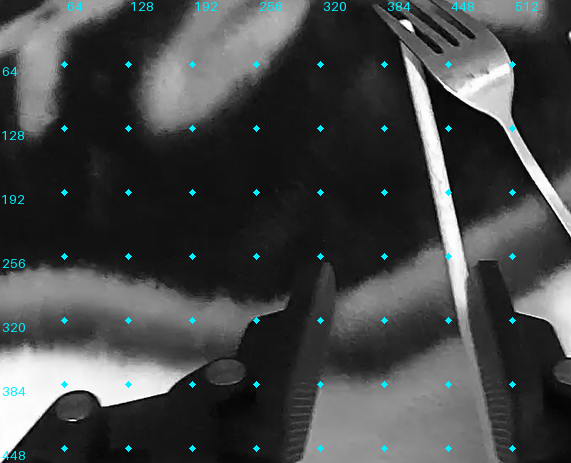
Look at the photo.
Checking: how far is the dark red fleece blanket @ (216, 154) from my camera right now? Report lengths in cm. 15.6
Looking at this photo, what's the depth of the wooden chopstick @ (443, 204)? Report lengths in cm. 13.3
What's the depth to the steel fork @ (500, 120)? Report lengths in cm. 12.8
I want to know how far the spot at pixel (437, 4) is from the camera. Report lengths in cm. 14.4
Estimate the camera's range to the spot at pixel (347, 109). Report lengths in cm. 14.8
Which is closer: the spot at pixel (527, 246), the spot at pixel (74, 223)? spot at pixel (527, 246)
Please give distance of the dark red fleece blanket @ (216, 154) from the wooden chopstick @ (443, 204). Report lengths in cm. 6.9
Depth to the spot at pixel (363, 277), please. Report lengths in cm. 13.9
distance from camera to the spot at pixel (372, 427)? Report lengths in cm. 13.1
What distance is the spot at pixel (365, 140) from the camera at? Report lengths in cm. 14.6
